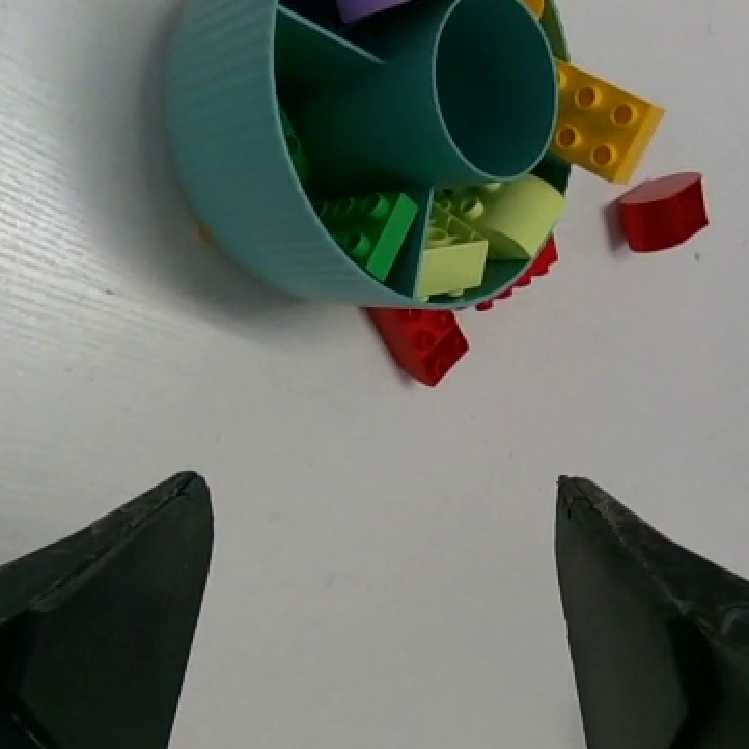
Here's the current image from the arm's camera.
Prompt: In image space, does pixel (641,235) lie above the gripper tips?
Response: Yes.

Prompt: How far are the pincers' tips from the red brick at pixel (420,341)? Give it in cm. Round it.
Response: 25 centimetres.

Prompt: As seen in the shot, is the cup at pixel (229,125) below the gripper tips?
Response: No.

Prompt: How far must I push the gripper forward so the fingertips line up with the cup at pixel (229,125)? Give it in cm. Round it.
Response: 15 centimetres.

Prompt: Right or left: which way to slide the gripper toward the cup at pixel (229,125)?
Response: Left.

